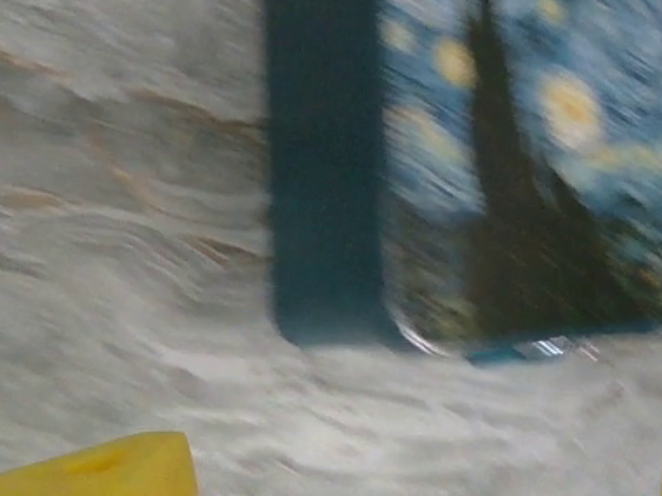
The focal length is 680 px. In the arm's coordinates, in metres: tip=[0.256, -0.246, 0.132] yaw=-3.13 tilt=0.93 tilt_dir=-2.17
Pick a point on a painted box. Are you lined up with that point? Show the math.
Painted box: pixel (523, 124)
Going straight down, the gripper lands at: (161, 430)
Gap right in the image ≈ 0.059 m
Gap up in the image ≈ 0.075 m
Image right, in the arm's axes = (cos(yaw), sin(yaw)) = (cos(-3.13), sin(-3.13)) = (-1.000, -0.012)
Image up, in the arm's axes = (-sin(yaw), cos(yaw)) = (0.012, -1.000)
Move = gap right × image right + gap up × image up = 0.059 × (-1.000, -0.012) + 0.075 × (0.012, -1.000) = (-0.058, -0.076) m
Goal = tip + move = (0.256, -0.246) + (-0.058, -0.076) = (0.198, -0.322) m
Distance to move = √((-0.058)² + (-0.076)²) = 0.096 m
Lined up (within 0.02 m)? 0.096 ≥ 0.02, so no
